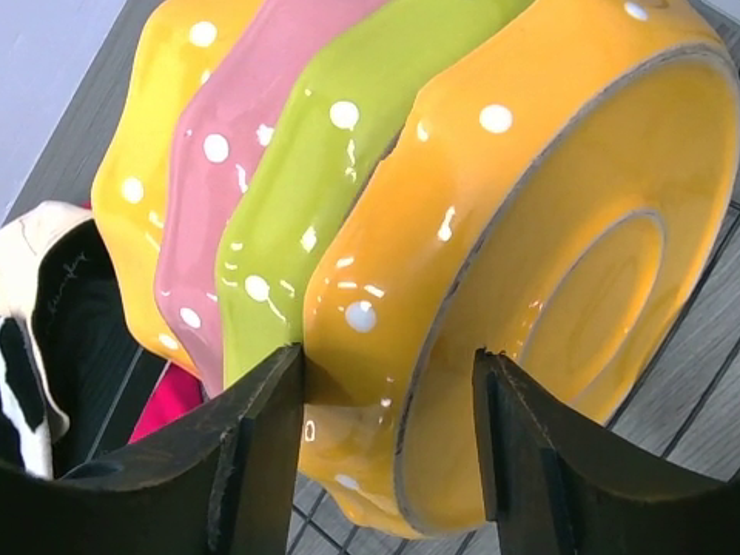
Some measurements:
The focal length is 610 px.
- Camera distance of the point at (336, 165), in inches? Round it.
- 6 inches
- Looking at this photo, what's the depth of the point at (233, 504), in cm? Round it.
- 8 centimetres
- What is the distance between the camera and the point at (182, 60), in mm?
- 169 millimetres
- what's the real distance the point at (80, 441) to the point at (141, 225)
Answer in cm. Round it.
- 33 centimetres
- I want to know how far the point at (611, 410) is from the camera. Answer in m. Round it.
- 0.24 metres
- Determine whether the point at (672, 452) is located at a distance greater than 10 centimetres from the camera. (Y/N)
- Y
